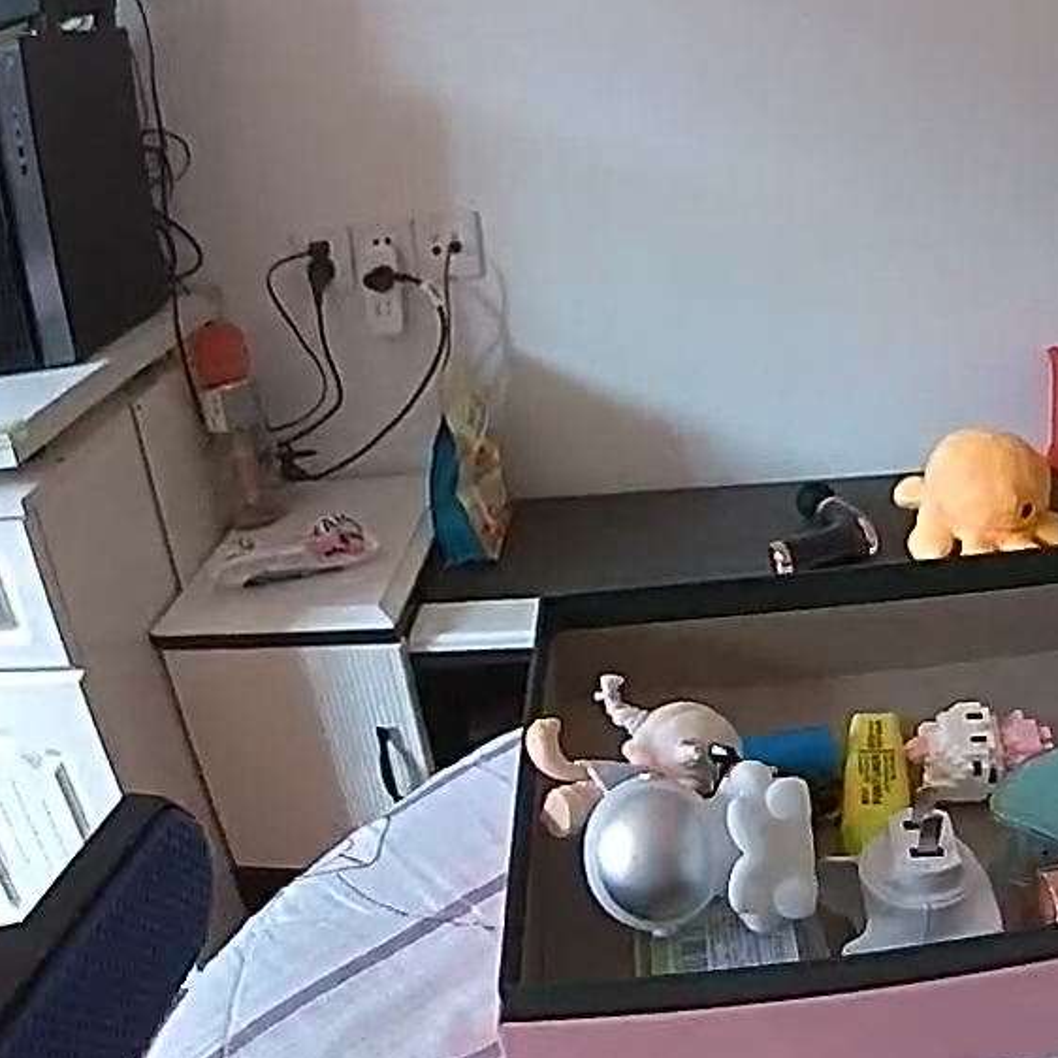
Input: If the yellow plush octopus were picked up and set down right beside the silver ball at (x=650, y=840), would it have moved mostly away from the camera or toward the camera?
Output: Toward the camera
Input: To line the yellow plush octopus up horizontally with the silver ball in the image, which way should it slide, right or left?
Output: Left
Input: From the camera's view, a person staring at the silver ball hears 'look at the yellow plush octopus'. Which way do they turn, right or left?
Output: Right
Input: If a second camera were placed far out along the first camera's view direction, facing back at it, which object would it see as closer, the silver ball or the yellow plush octopus?
Output: The yellow plush octopus
